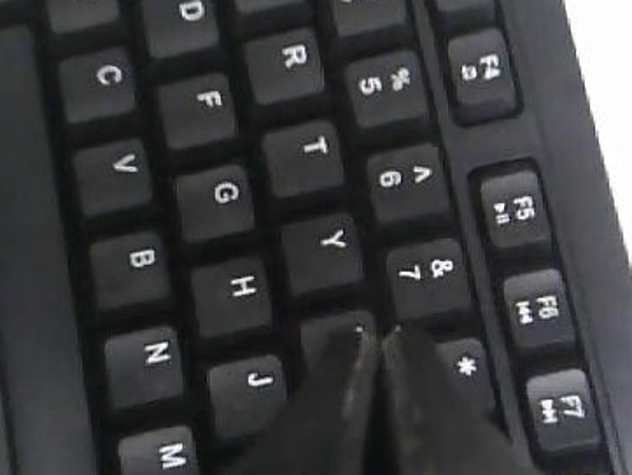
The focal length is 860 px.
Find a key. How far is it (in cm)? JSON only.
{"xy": [144, 367], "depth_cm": 16.5}
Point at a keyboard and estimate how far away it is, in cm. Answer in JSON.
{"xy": [237, 95], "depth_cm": 17.2}
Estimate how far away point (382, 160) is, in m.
0.17
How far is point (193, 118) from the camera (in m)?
0.17
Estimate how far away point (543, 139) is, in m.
0.17
